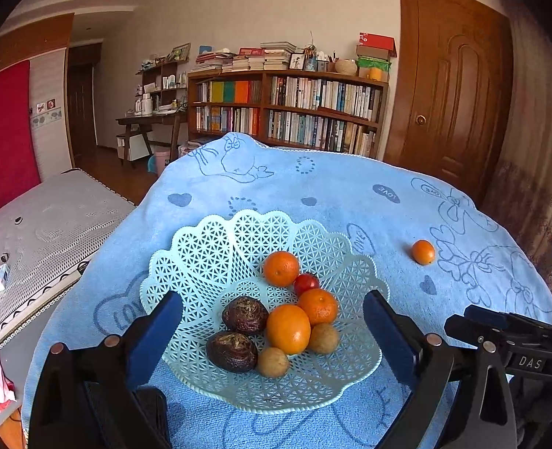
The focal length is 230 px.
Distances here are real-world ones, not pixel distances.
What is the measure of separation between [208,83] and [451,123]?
1.94 meters

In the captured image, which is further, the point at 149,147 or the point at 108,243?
the point at 149,147

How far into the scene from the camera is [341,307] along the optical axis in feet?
0.68

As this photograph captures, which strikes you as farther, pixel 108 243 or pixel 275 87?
pixel 275 87

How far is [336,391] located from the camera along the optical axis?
11.1 centimetres

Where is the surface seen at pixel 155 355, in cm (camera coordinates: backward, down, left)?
(-7.2, 5.4, 5.0)

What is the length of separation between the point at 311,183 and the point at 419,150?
1273mm

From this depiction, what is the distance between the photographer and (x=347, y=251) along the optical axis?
0.789 ft

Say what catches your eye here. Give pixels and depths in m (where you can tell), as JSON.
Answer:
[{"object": "pale green lattice basket", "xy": [207, 253], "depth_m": 0.238}, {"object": "loose orange", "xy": [423, 252], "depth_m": 0.285}, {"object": "wooden door", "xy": [453, 99]}, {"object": "bed", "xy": [53, 217]}, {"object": "bookshelf", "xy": [287, 110], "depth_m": 1.421}, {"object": "red tomato", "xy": [305, 283], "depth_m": 0.224}]

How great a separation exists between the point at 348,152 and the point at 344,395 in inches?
56.53

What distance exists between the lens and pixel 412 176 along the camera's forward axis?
57.6 cm

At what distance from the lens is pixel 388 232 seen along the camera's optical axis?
0.35 meters

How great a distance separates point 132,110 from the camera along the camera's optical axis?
238.1 centimetres

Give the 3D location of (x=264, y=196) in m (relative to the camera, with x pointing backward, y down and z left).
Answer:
(-0.403, -0.050, 0.021)

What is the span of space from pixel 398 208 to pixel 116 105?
448.6 centimetres

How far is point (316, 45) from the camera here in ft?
3.79

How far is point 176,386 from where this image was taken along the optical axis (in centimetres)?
12.9

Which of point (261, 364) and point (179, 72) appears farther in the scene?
point (179, 72)
